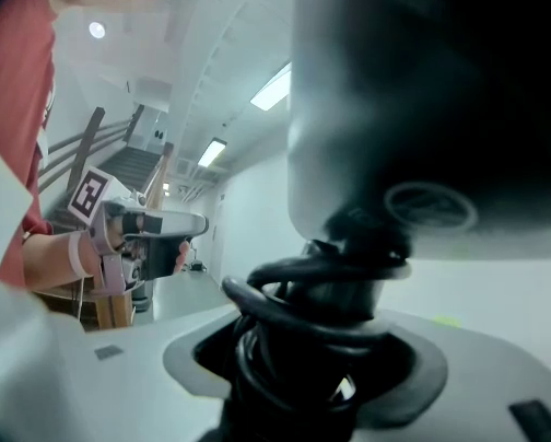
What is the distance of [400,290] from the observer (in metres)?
0.71

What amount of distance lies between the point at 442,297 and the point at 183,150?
3952 mm

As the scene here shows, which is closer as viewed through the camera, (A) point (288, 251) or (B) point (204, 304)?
(A) point (288, 251)

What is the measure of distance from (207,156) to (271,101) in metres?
1.67

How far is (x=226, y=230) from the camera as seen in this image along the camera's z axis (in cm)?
279.4

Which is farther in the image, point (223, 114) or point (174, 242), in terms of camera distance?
point (223, 114)

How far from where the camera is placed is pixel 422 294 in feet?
2.01

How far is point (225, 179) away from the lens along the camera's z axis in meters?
3.39

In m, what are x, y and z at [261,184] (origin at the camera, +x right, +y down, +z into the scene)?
(-0.182, -0.474, 2.120)

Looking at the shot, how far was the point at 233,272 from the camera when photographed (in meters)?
2.35

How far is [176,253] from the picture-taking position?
0.756ft

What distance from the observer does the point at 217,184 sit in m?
3.85

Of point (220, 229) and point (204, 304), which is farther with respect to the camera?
point (220, 229)

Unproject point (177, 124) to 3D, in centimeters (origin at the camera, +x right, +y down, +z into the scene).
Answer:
(-140.4, -133.8, 200.3)

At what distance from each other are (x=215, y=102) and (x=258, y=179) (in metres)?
1.13

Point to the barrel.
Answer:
(436, 99)

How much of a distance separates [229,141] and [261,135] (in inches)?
24.65

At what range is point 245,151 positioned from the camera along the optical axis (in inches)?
110.21
